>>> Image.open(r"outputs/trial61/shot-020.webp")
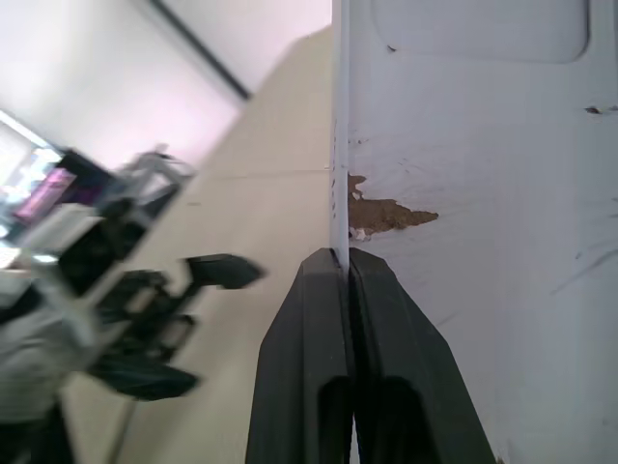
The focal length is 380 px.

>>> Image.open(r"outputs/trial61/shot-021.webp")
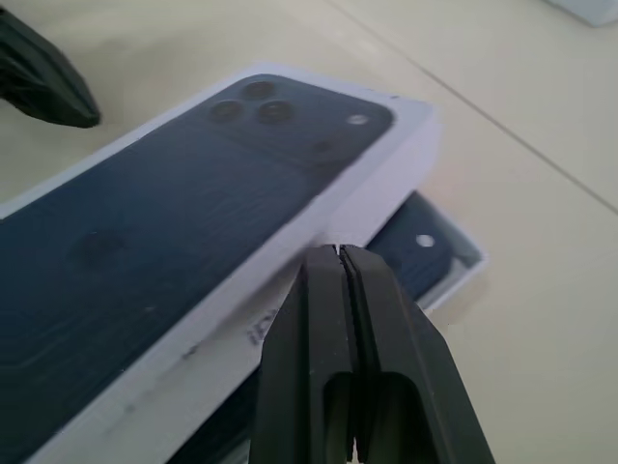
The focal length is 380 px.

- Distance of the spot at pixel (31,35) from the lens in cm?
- 16.5 centimeters.
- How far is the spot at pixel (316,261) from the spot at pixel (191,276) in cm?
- 3.1 centimeters.
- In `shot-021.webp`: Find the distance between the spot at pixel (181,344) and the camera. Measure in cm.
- 8.1 centimeters.
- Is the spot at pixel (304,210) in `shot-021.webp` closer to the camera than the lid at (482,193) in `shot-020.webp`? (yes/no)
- Yes.
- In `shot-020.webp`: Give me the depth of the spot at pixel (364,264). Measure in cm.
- 8.0 centimeters.
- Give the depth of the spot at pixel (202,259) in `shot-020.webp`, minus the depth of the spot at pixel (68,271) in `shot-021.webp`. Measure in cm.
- 16.4 centimeters.
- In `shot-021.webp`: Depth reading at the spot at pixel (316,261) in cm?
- 8.2 centimeters.
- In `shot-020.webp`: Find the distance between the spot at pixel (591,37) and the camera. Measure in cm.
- 14.9 centimeters.
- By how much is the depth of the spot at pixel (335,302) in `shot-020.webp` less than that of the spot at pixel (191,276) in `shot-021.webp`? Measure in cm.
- 2.2 centimeters.
